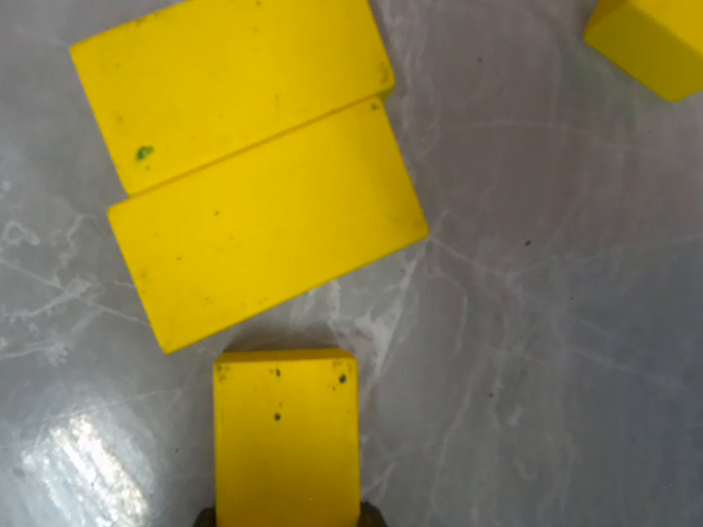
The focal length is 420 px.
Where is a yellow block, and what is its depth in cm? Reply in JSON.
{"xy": [679, 12], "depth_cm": 9.6}
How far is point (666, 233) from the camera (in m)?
0.111
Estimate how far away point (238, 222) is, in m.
0.086
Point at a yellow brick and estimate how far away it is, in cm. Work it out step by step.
Position in the image: (228, 68)
Edge pixels: (97, 121), (371, 15)
Size in pixels = √((371 − 97)² + (121 − 15)²) = 294 px
Actual size ≈ 6.0 cm
Distance = focal length × actual size / size in pixels = 420 × 6.0 / 294 = 8.6 cm
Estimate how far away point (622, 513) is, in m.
0.111
